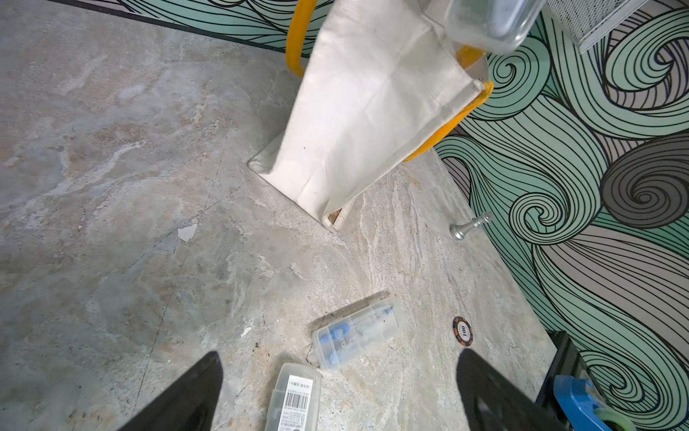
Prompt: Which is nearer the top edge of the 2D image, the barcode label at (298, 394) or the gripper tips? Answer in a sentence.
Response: The gripper tips are nearer the top of the 2D image than the barcode label at (298, 394).

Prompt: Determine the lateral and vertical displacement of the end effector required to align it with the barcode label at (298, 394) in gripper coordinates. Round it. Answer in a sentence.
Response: Move 0.04 m left and 0.14 m down.

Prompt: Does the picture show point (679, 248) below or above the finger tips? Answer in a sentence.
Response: Point (679, 248) appears above the finger tips in the picture.

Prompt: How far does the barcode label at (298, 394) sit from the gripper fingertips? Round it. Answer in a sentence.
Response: It measures 0.16 m.

